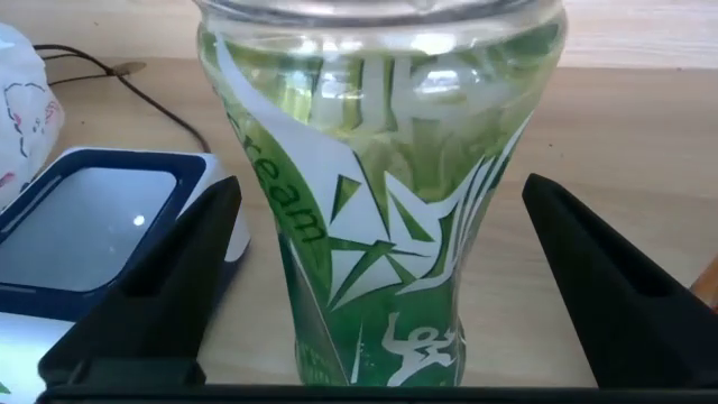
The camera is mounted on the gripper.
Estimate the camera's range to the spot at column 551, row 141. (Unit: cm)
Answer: About 27cm.
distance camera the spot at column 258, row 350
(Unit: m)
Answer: Roughly 0.17m from the viewpoint.
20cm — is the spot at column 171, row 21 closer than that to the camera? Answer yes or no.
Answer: no
